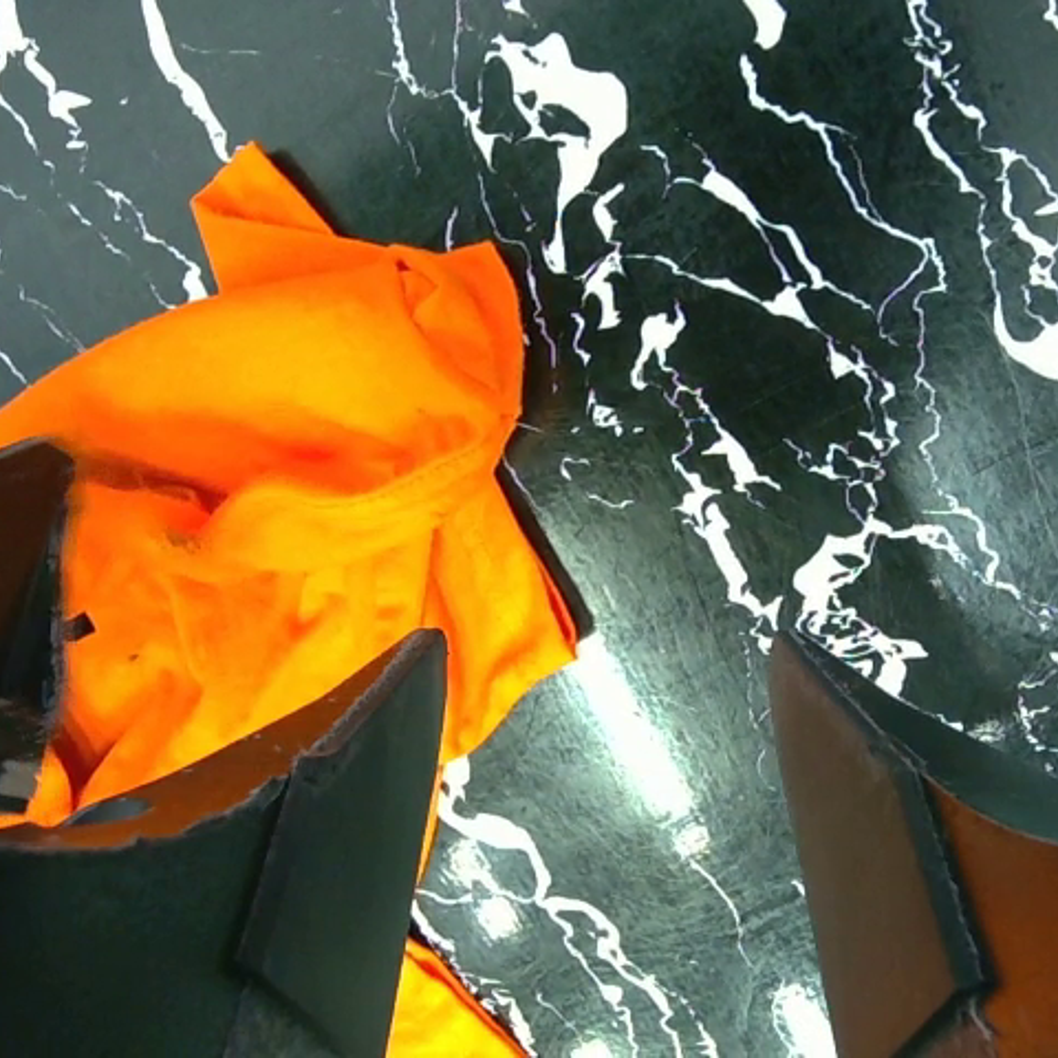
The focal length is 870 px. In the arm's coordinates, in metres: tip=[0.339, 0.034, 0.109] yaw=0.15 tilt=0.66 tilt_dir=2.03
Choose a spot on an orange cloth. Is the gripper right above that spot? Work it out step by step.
Orange cloth: pixel (285, 441)
Where the gripper would land: (688, 525)
Offset right in the picture ≈ -0.103 m
Offset up in the picture ≈ 0.025 m
Picture right, in the arm's axes = (cos(yaw), sin(yaw)) = (cos(0.15), sin(0.15)) = (0.989, 0.149)
Picture up, in the arm's axes = (-sin(yaw), cos(yaw)) = (-0.149, 0.989)
Move = offset right × picture right + offset up × picture up = -0.103 × (0.989, 0.149) + 0.025 × (-0.149, 0.989) = (-0.106, 0.009) m
Goal = tip + move = (0.339, 0.034) + (-0.106, 0.009) = (0.233, 0.043) m
Length of the move = √((-0.106)² + 0.009²) = 0.106 m
Lined up (within 0.02 m)? 0.106 ≥ 0.02, so no
